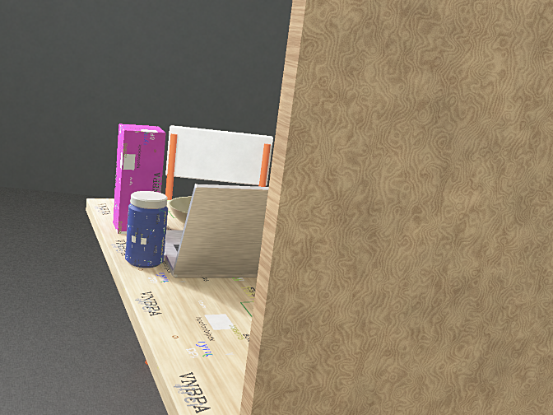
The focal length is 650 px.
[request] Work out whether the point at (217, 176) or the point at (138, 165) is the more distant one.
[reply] point at (217, 176)
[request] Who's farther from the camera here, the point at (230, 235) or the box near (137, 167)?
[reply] box near (137, 167)
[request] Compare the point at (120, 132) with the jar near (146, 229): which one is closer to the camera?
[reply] jar near (146, 229)
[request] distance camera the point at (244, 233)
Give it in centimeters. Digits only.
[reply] 99.3
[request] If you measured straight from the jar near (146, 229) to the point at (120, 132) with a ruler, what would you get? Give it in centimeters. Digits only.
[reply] 24.8
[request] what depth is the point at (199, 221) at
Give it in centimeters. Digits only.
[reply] 94.9
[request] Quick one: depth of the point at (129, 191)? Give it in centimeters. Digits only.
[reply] 118.2
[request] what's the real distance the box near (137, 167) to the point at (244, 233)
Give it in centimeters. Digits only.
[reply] 29.8
